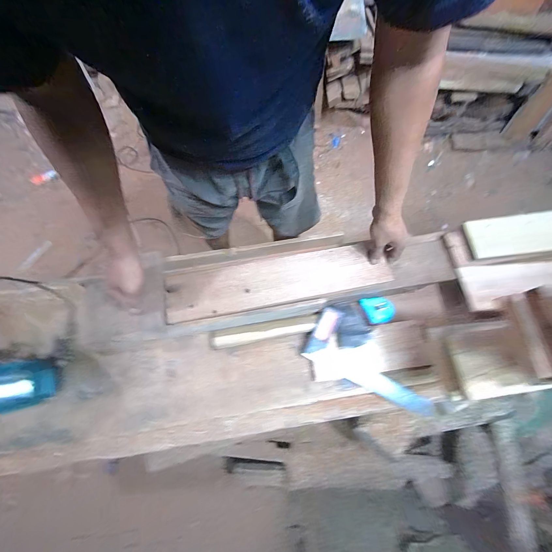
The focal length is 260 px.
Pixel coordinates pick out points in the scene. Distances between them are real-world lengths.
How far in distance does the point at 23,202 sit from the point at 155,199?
946 mm

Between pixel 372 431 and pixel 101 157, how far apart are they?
2.813ft

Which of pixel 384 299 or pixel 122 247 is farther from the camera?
pixel 384 299

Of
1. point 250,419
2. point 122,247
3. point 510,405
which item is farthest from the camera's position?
point 510,405

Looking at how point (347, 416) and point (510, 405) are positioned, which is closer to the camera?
point (347, 416)

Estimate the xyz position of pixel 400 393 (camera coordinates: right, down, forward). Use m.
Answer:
(0.281, 0.265, 0.584)

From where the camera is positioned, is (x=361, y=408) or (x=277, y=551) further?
(x=277, y=551)

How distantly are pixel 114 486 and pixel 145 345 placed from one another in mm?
1354

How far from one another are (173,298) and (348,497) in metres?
1.448

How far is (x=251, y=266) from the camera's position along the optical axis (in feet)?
1.941

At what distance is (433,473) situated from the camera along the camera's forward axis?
0.921 m

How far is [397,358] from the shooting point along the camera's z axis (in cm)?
60.6

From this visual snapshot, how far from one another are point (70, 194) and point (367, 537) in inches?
95.40

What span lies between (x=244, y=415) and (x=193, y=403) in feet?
0.384

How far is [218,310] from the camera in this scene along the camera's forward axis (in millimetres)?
552

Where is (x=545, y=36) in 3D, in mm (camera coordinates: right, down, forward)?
(1328, -1183, 1275)

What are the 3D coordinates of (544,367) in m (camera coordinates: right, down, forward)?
(0.326, 0.111, 0.314)

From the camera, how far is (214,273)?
591 mm

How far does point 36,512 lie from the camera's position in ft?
3.660

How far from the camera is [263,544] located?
4.371ft

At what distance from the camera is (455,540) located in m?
1.132

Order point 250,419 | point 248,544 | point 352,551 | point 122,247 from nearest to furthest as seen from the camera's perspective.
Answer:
point 122,247 → point 250,419 → point 352,551 → point 248,544

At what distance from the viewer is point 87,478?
1.309 meters
